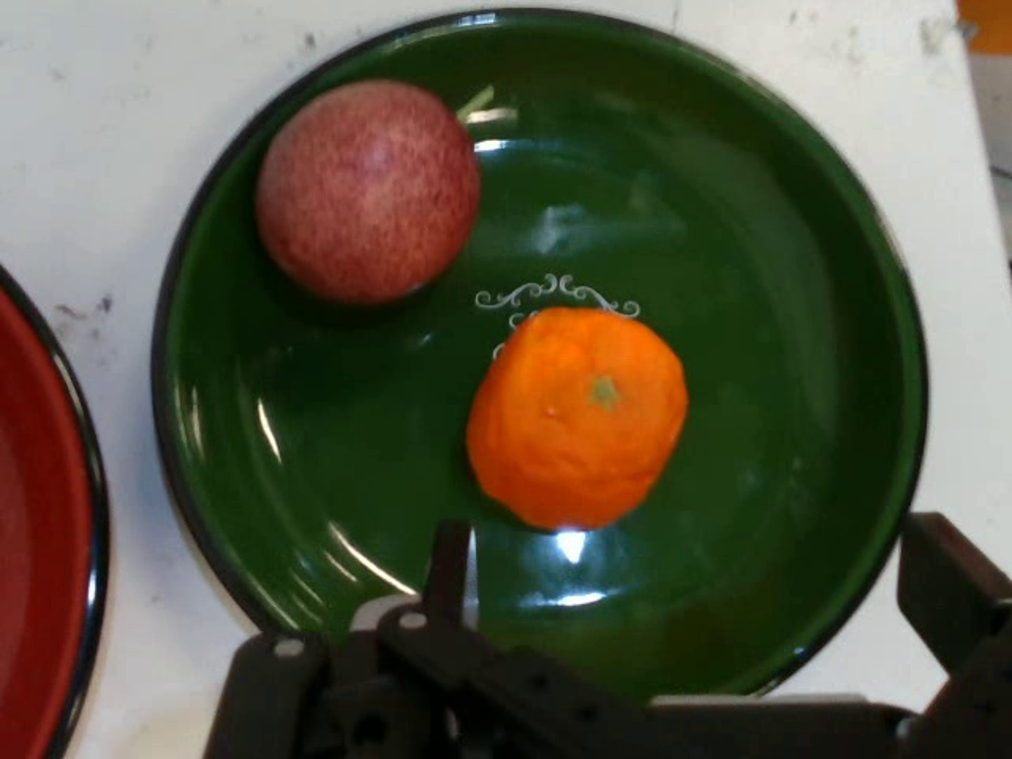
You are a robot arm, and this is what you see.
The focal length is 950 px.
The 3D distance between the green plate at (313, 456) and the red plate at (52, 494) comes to 71 mm.
